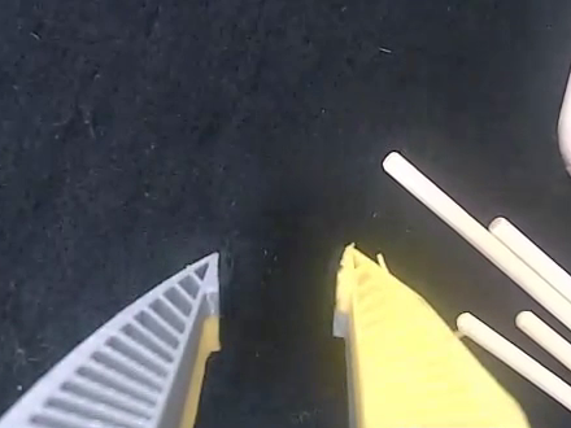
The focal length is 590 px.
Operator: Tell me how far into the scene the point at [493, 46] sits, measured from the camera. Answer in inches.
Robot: Maybe 6.2 in.
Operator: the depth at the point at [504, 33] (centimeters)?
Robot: 15.7 cm or so.
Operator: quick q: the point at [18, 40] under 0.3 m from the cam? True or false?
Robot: True
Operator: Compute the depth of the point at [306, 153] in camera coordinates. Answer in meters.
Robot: Its depth is about 0.152 m.
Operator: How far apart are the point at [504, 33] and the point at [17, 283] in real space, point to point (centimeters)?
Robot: That's roughly 14.0 cm.
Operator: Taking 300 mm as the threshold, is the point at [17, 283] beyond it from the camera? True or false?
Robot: False
